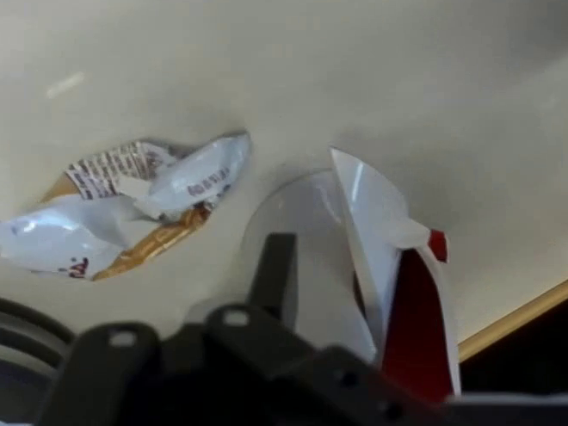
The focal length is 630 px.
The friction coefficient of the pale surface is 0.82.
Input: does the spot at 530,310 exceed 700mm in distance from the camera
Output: No
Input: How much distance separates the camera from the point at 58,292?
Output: From the viewpoint of this photo, the point at 58,292 is 277mm away.
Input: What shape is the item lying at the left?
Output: Crumpled and irregular, with pointed ends
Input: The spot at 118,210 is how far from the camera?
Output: In this image, the depth of the spot at 118,210 is roughly 233mm.
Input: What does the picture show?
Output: A dark gripper is over a pale surface holding a crumpled white and gold-brown wrapper and a torn or bent white item with a red inside.
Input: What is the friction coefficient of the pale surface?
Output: The pale surface has a friction coefficient of 0.82.
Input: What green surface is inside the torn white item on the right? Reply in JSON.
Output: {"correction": "The surface inside the torn white item is red, not green.", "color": "red"}
